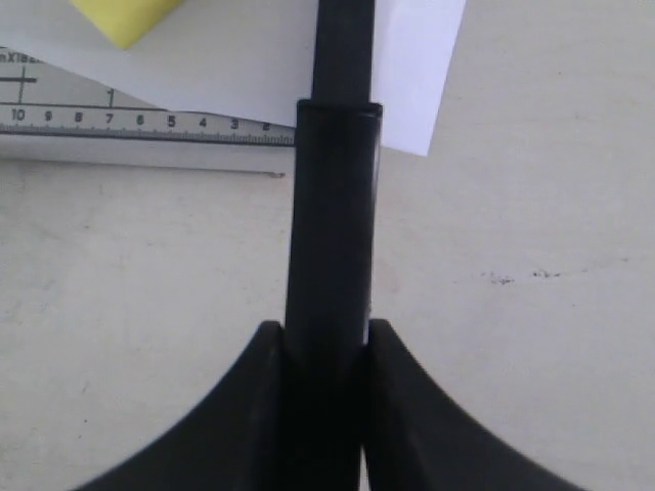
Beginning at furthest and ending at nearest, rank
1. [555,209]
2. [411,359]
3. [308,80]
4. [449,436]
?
[555,209] > [308,80] > [411,359] > [449,436]

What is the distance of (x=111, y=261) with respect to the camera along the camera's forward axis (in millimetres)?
198

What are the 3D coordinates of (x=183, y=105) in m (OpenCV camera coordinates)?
(-0.045, -0.036, 0.164)

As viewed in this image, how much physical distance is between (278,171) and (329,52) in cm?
8.0

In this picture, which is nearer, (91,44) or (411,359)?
(411,359)

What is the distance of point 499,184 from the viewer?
193mm

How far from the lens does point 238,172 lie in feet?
0.652

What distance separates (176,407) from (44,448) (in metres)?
0.052

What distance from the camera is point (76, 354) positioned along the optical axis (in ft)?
0.641

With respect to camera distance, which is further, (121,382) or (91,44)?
(121,382)

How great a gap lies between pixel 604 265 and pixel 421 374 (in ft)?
0.439

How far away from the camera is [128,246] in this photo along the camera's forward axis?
198 mm

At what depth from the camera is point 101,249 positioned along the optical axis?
7.82 inches

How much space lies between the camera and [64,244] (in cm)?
20.0

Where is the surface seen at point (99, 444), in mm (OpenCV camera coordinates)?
(-83, 85, 192)

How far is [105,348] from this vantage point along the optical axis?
195 mm

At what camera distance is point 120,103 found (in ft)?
0.541

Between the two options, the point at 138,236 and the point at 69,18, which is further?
the point at 138,236

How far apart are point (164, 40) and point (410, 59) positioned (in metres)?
0.081

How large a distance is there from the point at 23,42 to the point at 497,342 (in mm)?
195

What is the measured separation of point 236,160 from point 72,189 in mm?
76

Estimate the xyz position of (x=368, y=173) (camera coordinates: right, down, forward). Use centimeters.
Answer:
(0.9, -0.9, 10.2)

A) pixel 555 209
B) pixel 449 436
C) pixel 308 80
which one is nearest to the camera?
pixel 449 436
